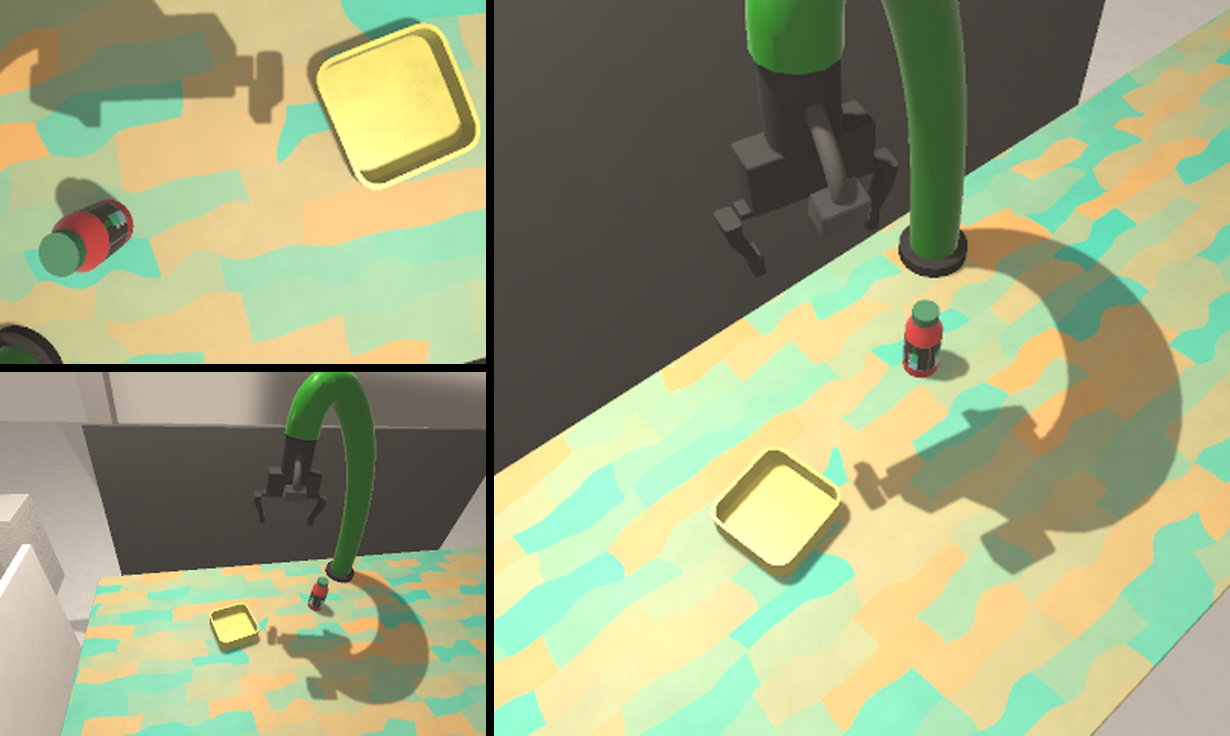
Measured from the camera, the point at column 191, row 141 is three hundred seventy-eight millimetres away.
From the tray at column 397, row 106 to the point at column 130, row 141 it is two hundred nineteen millimetres.
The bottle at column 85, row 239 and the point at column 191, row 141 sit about one hundred twenty millimetres from each other.
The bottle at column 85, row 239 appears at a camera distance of three hundred five millimetres.
